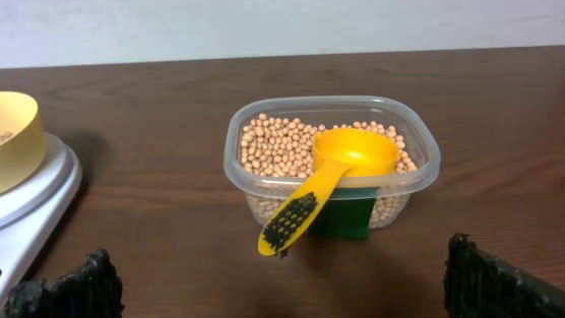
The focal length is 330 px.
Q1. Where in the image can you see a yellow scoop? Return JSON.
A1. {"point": [323, 181]}

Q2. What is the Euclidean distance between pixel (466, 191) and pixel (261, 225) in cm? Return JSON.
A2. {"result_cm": 19.6}

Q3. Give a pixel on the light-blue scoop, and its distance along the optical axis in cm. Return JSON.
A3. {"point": null, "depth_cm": null}

